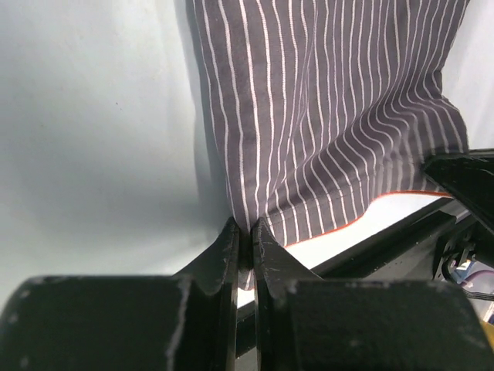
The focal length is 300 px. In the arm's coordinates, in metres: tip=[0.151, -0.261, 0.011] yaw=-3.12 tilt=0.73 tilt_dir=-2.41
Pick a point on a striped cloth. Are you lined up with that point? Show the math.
Striped cloth: pixel (329, 108)
Spot straight below the gripper: (236, 216)
Offset right in the image ≈ 0.050 m
Offset up in the image ≈ 0.051 m
Image right, in the arm's axes = (cos(yaw), sin(yaw)) = (cos(-3.12), sin(-3.12)) = (-1.000, -0.022)
Image up, in the arm's axes = (-sin(yaw), cos(yaw)) = (0.022, -1.000)
Move = offset right × image right + offset up × image up = 0.050 × (-1.000, -0.022) + 0.051 × (0.022, -1.000) = (-0.049, -0.052) m
Goal = tip + move = (0.151, -0.261) + (-0.049, -0.052) = (0.102, -0.313) m
Distance to move = √((-0.049)² + (-0.052)²) = 0.071 m
Lined up (within 0.02 m)? 0.071 ≥ 0.02, so no
